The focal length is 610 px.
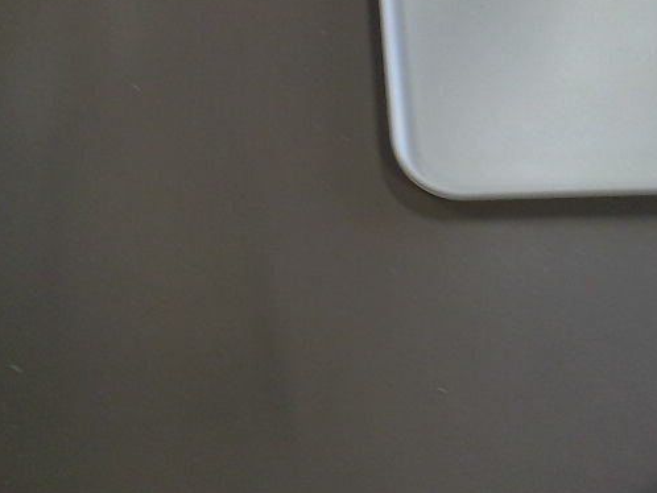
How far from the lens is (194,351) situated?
31.8cm

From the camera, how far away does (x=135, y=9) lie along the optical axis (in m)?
0.408

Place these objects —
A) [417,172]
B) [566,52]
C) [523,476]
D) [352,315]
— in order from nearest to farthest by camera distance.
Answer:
1. [523,476]
2. [352,315]
3. [417,172]
4. [566,52]

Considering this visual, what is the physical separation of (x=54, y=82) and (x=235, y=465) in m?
0.264

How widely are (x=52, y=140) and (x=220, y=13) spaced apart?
13.5cm

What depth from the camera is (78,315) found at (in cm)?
32.8

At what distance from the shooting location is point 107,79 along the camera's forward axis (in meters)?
0.387

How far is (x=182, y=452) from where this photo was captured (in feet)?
0.981

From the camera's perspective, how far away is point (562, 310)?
12.61 inches

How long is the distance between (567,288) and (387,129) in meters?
0.135

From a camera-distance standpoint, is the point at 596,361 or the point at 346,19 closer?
the point at 596,361

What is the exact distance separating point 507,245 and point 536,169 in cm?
5.0

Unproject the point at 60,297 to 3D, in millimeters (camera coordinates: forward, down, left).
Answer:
(333, 28, 148)

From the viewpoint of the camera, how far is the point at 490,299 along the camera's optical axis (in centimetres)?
32.4

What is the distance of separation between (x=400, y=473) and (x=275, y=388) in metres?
0.074

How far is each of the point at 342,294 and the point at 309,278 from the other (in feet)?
0.066

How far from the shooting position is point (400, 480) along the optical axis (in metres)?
0.291

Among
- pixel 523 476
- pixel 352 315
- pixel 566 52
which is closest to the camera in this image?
pixel 523 476

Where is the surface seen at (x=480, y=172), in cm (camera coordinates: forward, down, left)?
(35.1, -4.2, -8.6)

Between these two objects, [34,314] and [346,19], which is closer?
[34,314]

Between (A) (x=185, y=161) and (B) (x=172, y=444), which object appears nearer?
(B) (x=172, y=444)

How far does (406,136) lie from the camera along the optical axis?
1.182 feet

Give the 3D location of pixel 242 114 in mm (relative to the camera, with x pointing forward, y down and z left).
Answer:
(374, -80, 52)
